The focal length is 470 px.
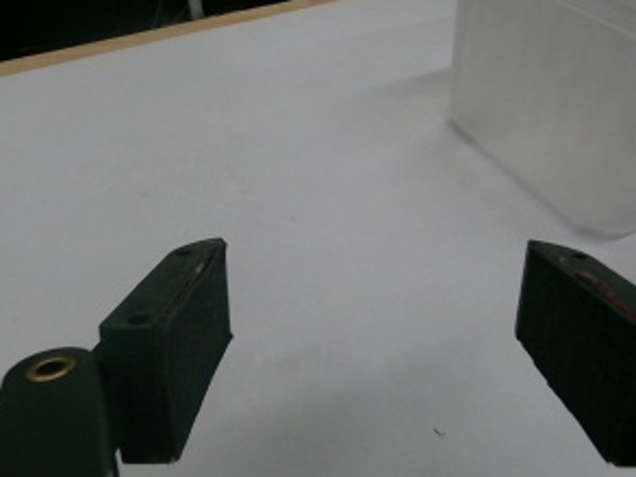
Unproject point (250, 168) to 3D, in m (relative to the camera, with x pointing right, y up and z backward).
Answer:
(-0.038, 0.040, -0.266)

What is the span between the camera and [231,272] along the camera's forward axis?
8.52 inches

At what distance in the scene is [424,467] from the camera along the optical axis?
156mm

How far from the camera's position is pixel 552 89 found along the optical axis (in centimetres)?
20.7

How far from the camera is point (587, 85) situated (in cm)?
19.0

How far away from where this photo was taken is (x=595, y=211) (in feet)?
0.705

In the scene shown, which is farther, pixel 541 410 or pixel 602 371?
pixel 541 410

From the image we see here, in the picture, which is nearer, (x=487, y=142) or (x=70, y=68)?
(x=487, y=142)

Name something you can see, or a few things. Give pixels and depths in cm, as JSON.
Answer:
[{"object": "tub", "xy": [617, 105], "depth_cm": 18.1}]

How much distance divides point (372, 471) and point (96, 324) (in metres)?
0.127

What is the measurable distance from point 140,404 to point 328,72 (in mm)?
302

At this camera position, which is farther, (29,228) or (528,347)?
(29,228)

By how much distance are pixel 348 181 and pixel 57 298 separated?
0.151 meters

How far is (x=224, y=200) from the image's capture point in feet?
0.818

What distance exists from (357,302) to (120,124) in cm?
19.7

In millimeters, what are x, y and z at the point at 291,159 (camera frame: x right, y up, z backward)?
(-15, 45, -271)

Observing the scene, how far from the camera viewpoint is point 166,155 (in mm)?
276

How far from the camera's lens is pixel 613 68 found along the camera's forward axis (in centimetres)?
17.7
